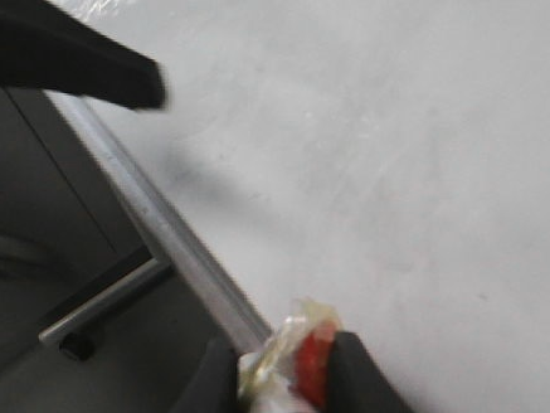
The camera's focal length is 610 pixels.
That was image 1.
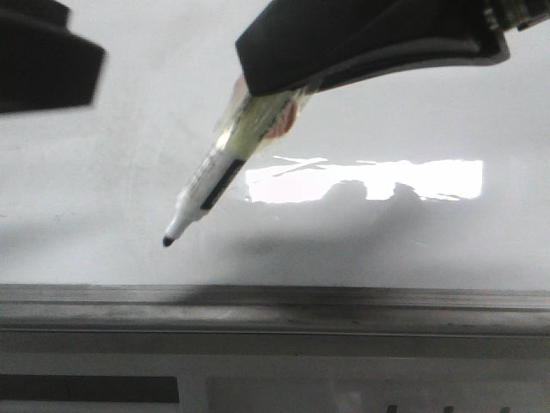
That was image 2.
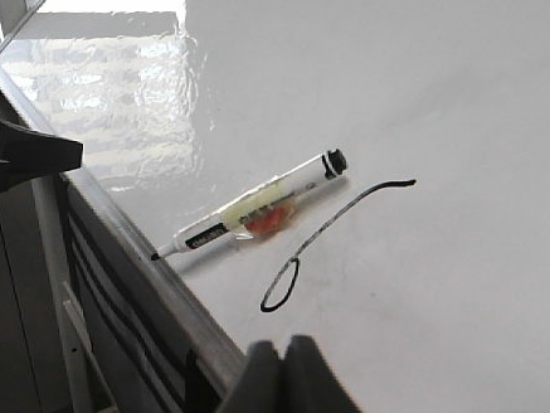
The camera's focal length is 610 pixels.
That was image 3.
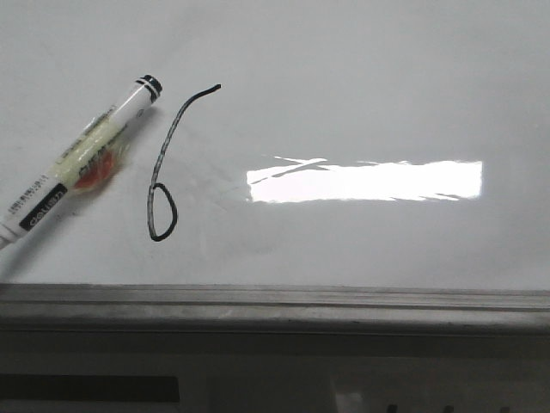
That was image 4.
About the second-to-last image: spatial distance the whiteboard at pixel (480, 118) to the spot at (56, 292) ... 0.980 m
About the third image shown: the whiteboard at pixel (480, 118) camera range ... 0.328 m
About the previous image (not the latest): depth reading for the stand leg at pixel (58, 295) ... 1.139 m
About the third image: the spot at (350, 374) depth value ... 0.297 m
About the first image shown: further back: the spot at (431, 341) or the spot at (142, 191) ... the spot at (142, 191)
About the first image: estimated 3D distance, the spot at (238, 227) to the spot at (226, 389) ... 0.193 m
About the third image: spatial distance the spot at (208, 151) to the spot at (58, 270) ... 0.736 m
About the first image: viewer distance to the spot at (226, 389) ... 0.092 m
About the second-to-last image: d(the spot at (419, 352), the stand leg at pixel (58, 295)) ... 0.980 m
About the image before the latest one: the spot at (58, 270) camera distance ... 1.102 m
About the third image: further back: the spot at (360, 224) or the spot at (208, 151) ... the spot at (208, 151)
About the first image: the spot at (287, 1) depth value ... 0.286 m
